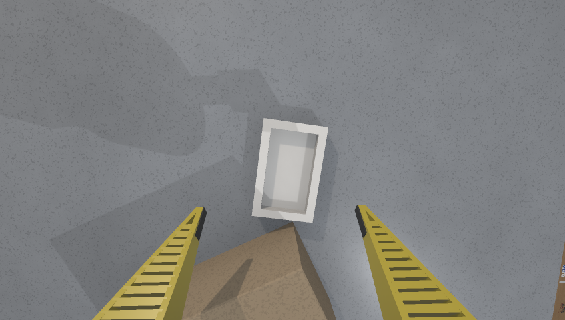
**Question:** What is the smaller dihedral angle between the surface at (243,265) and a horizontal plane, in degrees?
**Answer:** 90

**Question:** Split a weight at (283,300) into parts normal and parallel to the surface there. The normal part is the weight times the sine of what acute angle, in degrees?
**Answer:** 90

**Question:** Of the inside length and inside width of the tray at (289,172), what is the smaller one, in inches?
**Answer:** 1.5

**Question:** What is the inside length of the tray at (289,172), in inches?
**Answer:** 2.6

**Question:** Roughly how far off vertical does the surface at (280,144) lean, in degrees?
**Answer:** 90

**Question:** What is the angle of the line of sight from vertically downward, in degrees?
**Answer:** 9

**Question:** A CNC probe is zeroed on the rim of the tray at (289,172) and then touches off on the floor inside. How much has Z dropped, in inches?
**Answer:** 0.3

